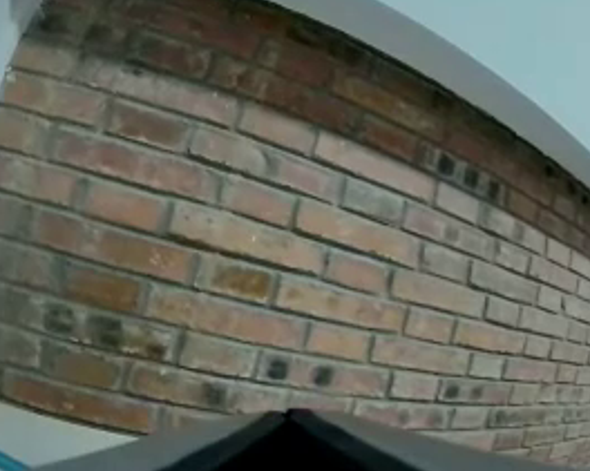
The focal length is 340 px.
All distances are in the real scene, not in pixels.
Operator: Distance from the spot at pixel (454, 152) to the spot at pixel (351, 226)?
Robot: 0.27 meters
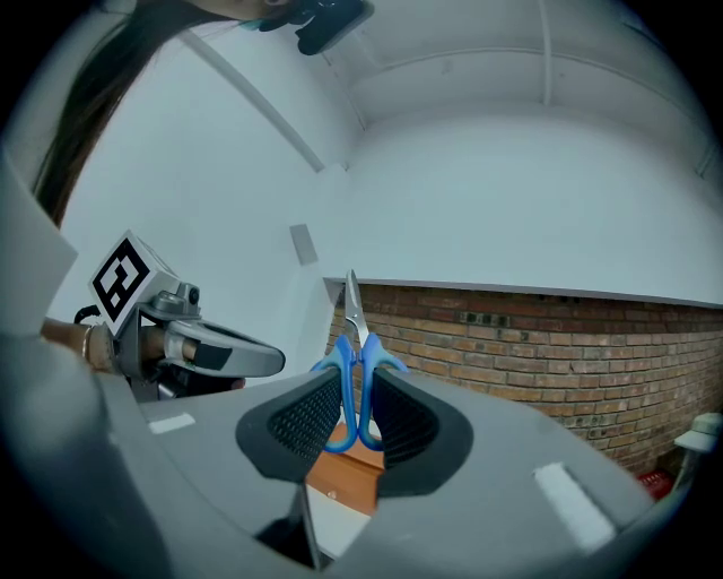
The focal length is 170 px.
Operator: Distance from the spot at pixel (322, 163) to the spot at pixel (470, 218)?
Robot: 0.97 meters
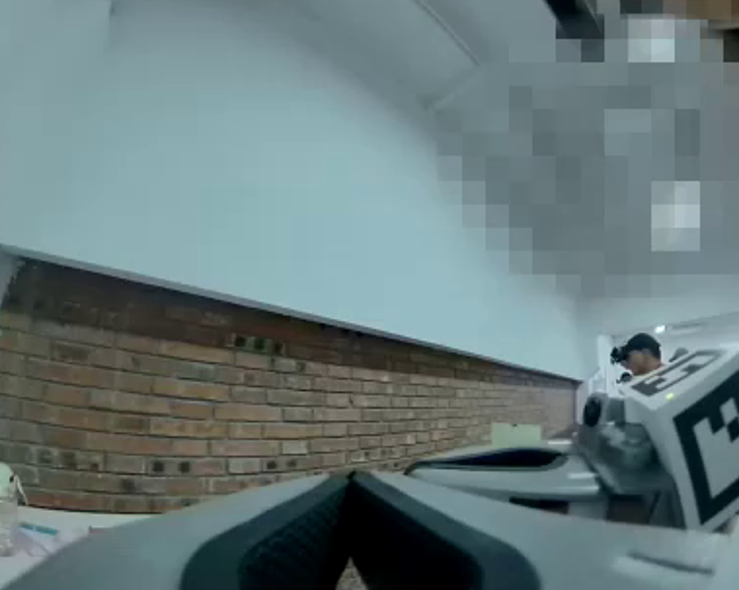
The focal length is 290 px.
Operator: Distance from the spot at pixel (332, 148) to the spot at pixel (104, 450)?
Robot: 1.38 meters
